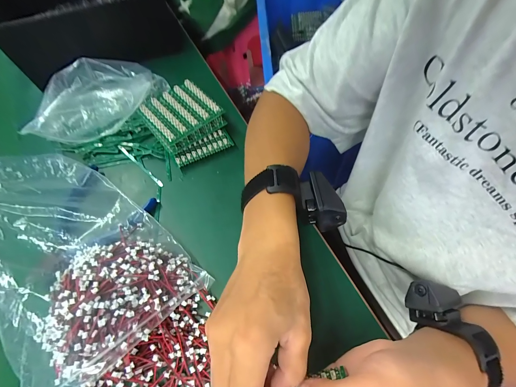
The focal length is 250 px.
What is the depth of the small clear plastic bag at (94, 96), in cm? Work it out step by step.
Edges: (21, 133), (168, 85)
Physical size ≈ 21.2 cm
Size in the image = √((168 - 21)² + (133 - 85)²) = 155 px
Depth = focal length × physical size / size in the image = 250 × 21.2 / 155 = 34.2 cm
